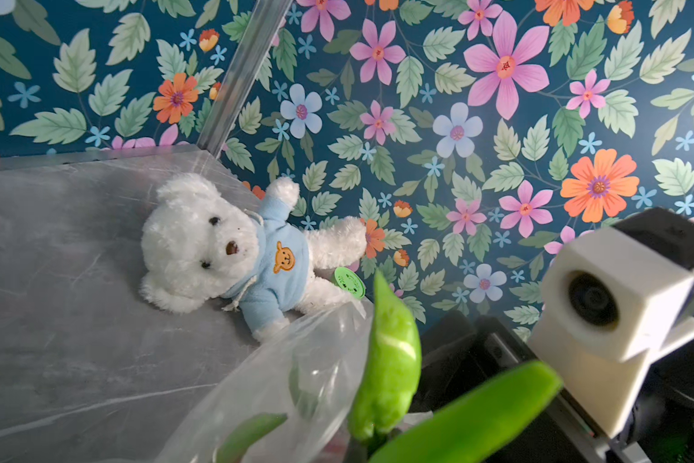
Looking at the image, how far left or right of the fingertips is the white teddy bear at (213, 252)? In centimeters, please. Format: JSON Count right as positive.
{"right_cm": -18.1}
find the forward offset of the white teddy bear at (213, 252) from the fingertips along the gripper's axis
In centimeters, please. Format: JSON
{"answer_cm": 24.0}
